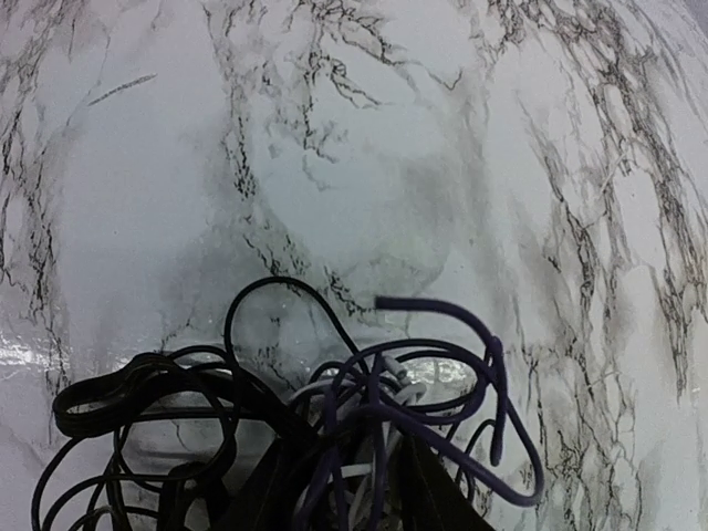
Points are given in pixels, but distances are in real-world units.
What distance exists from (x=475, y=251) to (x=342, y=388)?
0.220 ft

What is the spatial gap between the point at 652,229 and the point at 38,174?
0.28 metres

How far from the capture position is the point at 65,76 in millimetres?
117

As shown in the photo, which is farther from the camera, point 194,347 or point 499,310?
point 499,310

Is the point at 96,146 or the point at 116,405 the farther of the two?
the point at 96,146

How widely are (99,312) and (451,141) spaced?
0.455ft

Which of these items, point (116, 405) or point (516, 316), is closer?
point (116, 405)

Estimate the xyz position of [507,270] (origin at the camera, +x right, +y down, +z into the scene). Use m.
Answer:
(0.059, 0.003, 0.130)

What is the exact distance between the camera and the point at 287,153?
0.410 ft

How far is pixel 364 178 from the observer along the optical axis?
12.8 cm

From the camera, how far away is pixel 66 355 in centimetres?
9.6

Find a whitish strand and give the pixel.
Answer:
(371, 375)

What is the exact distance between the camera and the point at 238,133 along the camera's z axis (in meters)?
0.12

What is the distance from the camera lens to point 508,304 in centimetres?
12.7

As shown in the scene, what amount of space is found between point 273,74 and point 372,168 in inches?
2.11

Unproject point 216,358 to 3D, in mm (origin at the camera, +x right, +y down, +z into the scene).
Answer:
(-38, 28, 106)

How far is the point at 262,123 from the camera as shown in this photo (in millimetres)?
126

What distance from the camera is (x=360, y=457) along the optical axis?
0.282 ft
